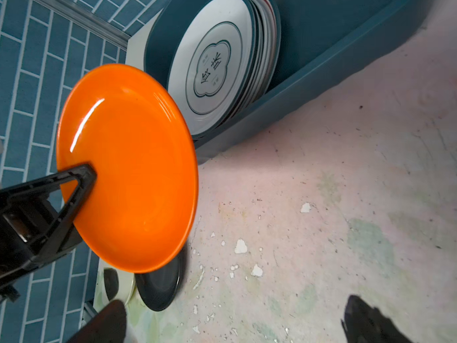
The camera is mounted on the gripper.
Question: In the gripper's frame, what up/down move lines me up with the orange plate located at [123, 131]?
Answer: For the arm to point straight at the orange plate located at [123, 131], its up/down shift in the end effector's frame is 40 mm up.

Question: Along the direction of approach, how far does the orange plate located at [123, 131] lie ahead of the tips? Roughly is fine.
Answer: Approx. 116 mm.

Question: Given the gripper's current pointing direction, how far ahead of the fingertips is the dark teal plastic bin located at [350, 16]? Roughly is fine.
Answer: Roughly 214 mm.

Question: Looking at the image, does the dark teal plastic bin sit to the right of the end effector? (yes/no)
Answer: Yes.

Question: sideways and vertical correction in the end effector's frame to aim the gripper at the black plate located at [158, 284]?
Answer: The alignment correction needed for the black plate located at [158, 284] in the gripper's own frame is 124 mm left and 240 mm down.

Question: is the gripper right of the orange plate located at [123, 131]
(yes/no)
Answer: Yes.

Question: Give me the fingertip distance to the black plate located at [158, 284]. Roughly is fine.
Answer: About 344 mm from the black plate located at [158, 284].

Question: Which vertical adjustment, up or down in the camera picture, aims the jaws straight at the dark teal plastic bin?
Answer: Go up.

